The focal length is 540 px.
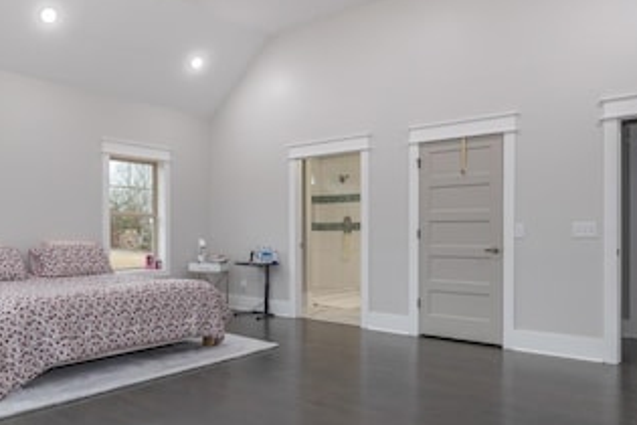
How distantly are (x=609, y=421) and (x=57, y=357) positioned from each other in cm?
351

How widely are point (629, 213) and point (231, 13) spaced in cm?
482

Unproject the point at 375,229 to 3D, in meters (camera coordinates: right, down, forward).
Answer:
(0.56, 0.22, 6.25)

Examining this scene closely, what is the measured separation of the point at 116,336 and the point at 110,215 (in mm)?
2745

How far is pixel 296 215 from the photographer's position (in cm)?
693

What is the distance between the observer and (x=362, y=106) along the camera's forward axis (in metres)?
6.43

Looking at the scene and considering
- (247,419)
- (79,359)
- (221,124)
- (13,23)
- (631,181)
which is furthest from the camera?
(221,124)

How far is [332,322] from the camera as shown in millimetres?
6619

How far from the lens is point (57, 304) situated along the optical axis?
3.53m

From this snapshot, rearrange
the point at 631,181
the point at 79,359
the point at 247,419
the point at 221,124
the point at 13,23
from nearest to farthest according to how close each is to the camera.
the point at 247,419, the point at 79,359, the point at 13,23, the point at 631,181, the point at 221,124

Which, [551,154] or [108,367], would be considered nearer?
[108,367]

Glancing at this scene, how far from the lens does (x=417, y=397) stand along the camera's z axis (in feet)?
12.2

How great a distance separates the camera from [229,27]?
6692mm

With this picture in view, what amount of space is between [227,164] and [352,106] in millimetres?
2042

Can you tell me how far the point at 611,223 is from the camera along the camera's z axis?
16.6 ft

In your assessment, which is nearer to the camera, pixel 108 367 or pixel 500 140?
pixel 108 367

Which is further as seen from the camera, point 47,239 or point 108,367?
point 47,239

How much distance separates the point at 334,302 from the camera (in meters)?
8.62

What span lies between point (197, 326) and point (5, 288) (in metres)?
1.69

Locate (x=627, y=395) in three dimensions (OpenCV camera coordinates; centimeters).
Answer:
(203, 126, 402)

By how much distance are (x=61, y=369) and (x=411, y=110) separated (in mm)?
4342

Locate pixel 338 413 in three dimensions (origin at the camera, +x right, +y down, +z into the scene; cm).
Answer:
(10, 124, 328)

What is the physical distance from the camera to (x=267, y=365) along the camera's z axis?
14.4 feet
